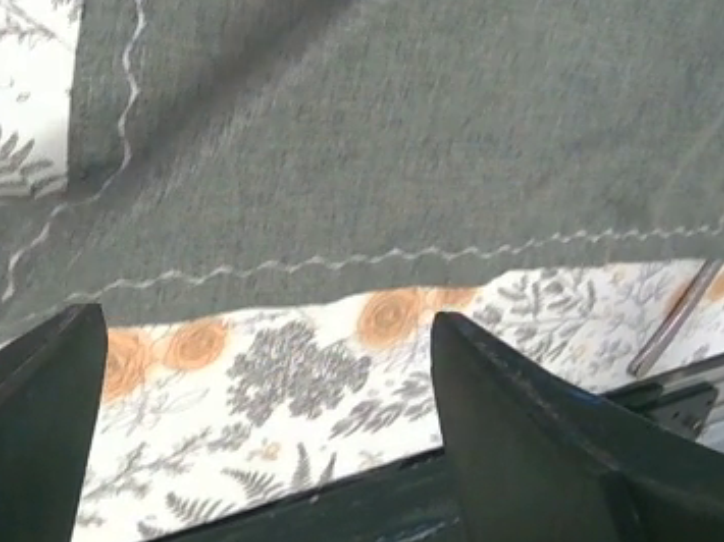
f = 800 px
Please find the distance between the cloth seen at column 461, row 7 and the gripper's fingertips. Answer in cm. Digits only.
22.5

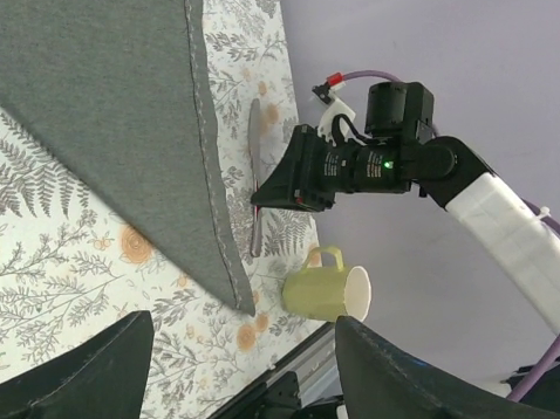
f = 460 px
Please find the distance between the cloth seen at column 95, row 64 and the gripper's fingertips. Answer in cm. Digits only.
39.8

